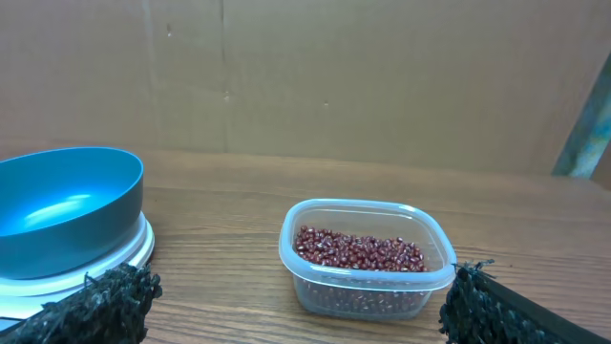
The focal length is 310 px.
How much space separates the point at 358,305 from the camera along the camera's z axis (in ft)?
0.884

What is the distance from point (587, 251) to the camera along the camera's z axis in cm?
39.9

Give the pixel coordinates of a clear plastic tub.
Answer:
(368, 281)

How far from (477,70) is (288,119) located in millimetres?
350

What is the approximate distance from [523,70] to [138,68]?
69.5 centimetres

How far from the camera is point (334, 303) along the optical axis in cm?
27.3

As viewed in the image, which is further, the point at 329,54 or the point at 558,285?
the point at 329,54

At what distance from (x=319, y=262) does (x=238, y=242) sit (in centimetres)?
12.8

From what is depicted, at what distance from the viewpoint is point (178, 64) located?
1.865 ft

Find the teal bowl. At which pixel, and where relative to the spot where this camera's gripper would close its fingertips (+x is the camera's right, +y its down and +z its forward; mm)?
[66,206], offset (-275, 8, 262)

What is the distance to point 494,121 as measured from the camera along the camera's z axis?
1.903ft

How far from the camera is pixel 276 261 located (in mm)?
357

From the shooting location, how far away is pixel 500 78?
54.7 cm

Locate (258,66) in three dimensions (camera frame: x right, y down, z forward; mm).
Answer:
(-81, -189, 563)

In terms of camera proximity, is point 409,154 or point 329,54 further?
point 409,154

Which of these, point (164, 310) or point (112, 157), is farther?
point (112, 157)

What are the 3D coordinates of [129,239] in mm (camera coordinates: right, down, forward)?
(-177, 70, 315)

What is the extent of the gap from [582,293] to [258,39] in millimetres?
566

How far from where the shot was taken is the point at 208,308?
0.967 feet
